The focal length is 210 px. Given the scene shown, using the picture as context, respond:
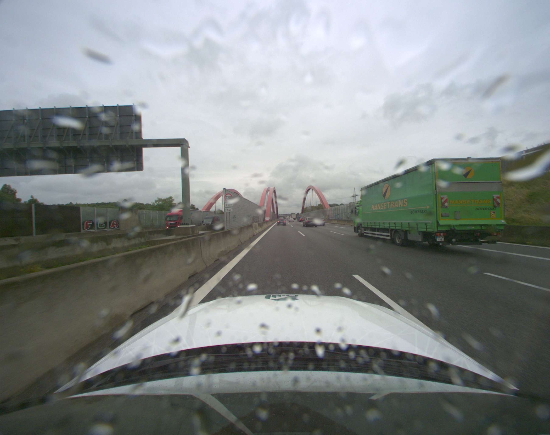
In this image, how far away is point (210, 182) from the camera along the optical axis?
17.1 m

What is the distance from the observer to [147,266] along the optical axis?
12.9ft

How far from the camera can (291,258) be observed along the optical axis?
25.7ft

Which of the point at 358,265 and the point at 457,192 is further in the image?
the point at 457,192

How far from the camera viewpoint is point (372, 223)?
536 inches

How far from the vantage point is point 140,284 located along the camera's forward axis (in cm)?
368

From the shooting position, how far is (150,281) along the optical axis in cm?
399

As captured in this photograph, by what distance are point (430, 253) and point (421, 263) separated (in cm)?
231

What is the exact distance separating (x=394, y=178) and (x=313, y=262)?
7219 mm

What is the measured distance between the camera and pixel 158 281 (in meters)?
4.16

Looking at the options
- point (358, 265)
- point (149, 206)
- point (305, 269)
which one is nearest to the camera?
point (305, 269)

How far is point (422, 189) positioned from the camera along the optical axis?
886cm

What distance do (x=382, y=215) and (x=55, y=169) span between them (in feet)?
77.2

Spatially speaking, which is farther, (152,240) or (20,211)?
(20,211)

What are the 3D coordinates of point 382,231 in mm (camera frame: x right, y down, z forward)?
(6809, 988, 13472)

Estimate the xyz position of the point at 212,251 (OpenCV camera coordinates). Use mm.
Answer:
(-2433, 1271, 7534)

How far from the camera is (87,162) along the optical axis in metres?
15.5

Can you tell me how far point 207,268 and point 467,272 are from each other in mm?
7340

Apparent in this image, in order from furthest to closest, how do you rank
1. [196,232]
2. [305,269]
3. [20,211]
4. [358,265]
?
[20,211], [196,232], [358,265], [305,269]

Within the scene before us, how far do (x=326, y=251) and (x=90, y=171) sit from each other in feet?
59.8

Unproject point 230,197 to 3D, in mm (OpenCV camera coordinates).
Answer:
(-4087, -1569, 17567)

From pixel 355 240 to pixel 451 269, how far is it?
737 cm

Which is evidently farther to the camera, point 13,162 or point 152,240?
point 13,162
